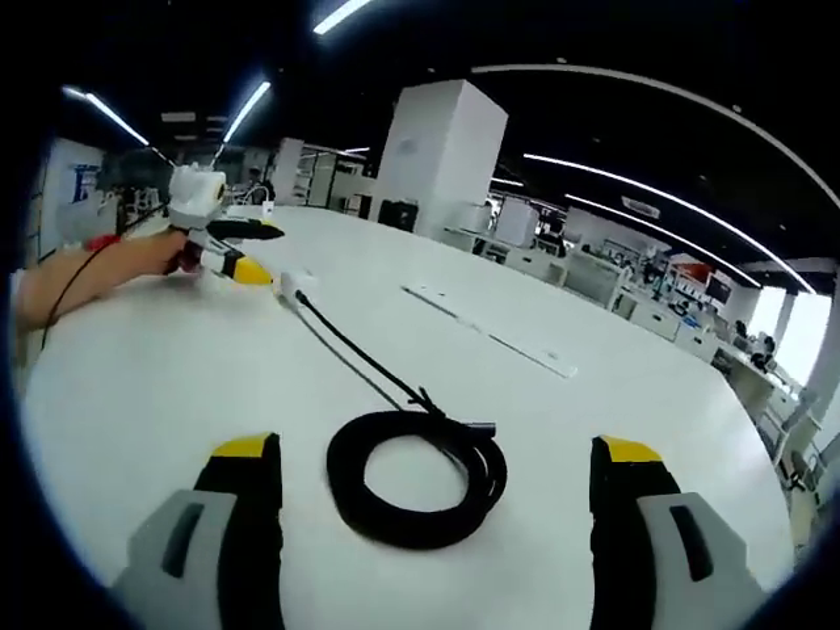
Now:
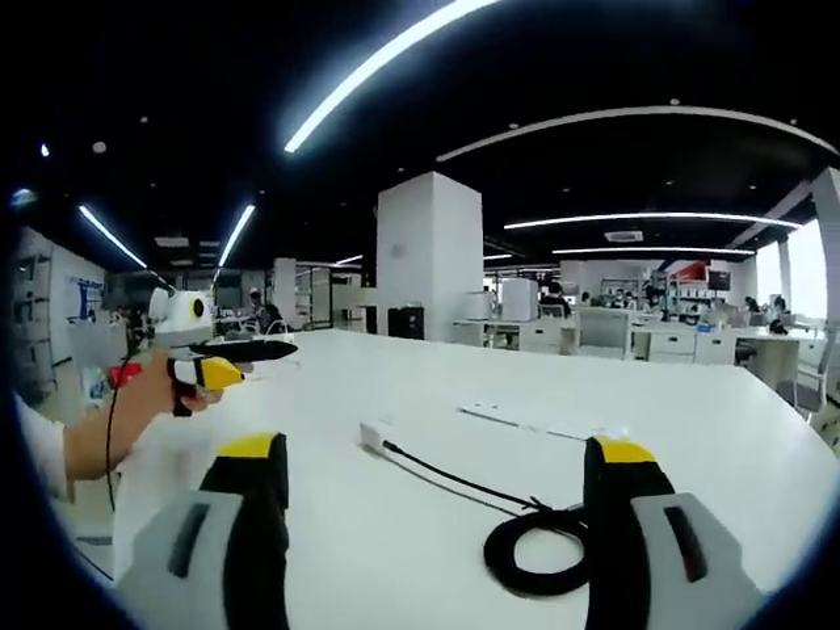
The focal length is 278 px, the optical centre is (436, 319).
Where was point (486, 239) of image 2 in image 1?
[501, 161]
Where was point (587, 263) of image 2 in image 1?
[596, 218]
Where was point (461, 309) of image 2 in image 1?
[456, 216]
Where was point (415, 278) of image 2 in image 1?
[417, 177]
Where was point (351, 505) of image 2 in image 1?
[230, 348]
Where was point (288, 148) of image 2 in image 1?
[317, 30]
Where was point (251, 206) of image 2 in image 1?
[267, 83]
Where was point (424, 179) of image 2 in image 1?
[453, 85]
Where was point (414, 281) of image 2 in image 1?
[415, 180]
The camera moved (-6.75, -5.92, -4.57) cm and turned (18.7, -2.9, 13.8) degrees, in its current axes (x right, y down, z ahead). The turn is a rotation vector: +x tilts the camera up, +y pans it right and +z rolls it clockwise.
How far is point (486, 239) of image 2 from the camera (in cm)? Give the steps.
Same point in image 1: (501, 161)
Lens distortion: too large to triangulate
Estimated depth ≈ 544.8 cm
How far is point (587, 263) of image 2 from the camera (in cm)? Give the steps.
Same point in image 1: (596, 218)
Lens distortion: too large to triangulate
Estimated depth ≈ 564.4 cm
